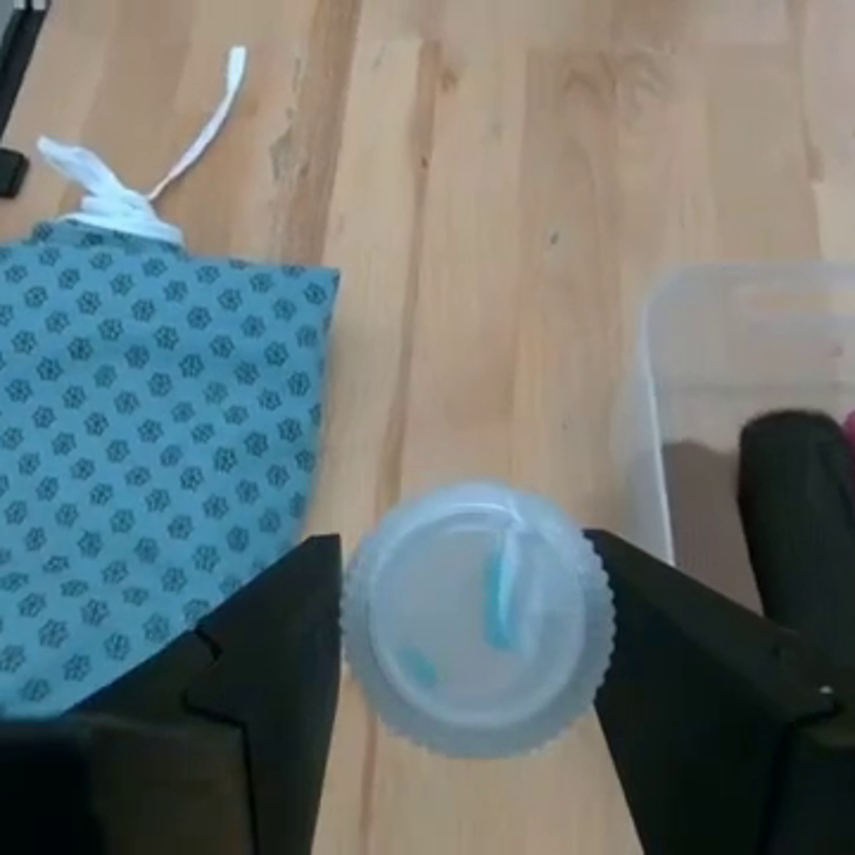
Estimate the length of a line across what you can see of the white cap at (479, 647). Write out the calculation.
Real size ≈ 3.3 cm
Endpoints: (468, 486), (487, 756)
Size in the image = sqrt((487 - 468)^2 + (756 - 486)^2) = 271 px
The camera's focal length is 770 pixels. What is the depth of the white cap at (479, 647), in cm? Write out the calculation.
Depth = focal length * real size / size in the image = 770 * 3.3 / 271 = 9.4 cm
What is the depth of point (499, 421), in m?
0.345
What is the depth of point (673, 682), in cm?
7.5
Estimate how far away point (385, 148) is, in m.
0.411
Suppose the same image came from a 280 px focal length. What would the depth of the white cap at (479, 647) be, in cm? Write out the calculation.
Depth = focal length * real size / size in the image = 280 * 3.3 / 271 = 3.4 cm
